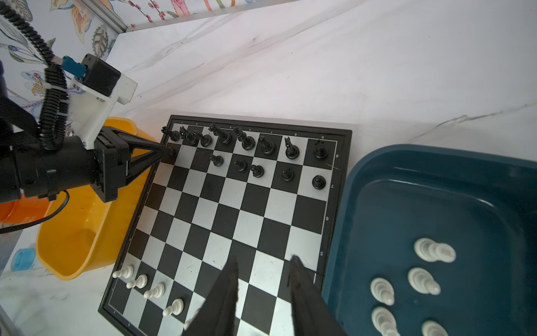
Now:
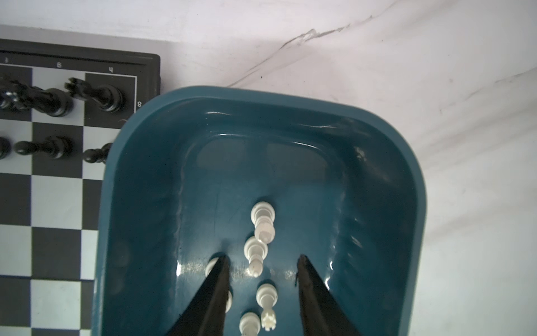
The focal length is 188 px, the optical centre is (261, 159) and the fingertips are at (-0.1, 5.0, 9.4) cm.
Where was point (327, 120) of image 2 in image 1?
[503, 174]
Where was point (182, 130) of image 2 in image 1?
[371, 173]
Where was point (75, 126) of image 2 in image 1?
[298, 165]
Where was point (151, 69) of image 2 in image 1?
[347, 137]
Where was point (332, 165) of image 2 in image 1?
[502, 217]
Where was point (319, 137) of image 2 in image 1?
[484, 191]
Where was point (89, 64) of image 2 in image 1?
[311, 134]
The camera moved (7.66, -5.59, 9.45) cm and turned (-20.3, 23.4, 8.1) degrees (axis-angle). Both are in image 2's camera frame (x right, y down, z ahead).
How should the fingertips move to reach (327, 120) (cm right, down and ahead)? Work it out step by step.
Same point in image 1: (503, 174)
Lens distortion: small
Without the rotation = (503, 174) rotated by (20.3, -23.4, -8.1) degrees = (367, 90)
Disparity in x = 367 - 327 = 40 px
Pixels from centre = 367 - 261 = 106 px
Depth = (focal length · move right - pixels from centre · move ahead) / disparity = (188 · 7.66 - 106 · 9.45) / 40 = (1440.08 - 1001.7) / 40 = 438.38 / 40 = 11.0 cm
Right of the camera ≈ 3.8 cm
Down from the camera ≈ -2.1 cm
Offset = (right, down, depth) - fingertips = (3.8, -2.1, 11.0) - (-0.1, 5.0, 9.4) = (3.9, -7.1, 1.6) cm
Would the fingertips close on that exact spot? no
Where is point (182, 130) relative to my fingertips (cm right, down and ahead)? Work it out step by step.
Same point in image 1: (371, 173)
Lens distortion: small
Without the rotation = (371, 173) rotated by (20.3, -23.4, -8.1) degrees = (282, 98)
Disparity in x = 282 - 182 = 100 px
Pixels from centre = 282 - 261 = 21 px
Depth = (focal length · move right - pixels from centre · move ahead) / disparity = (188 · 7.66 - 21 · 9.45) / 100 = (1440.08 - 198.45) / 100 = 1241.63 / 100 = 12.4 cm
Right of the camera ≈ -5.2 cm
Down from the camera ≈ -1.7 cm
Offset = (right, down, depth) - fingertips = (-5.2, -1.7, 12.4) - (-0.1, 5.0, 9.4) = (-5.1, -6.7, 3.0) cm
Would the fingertips close on that exact spot? no
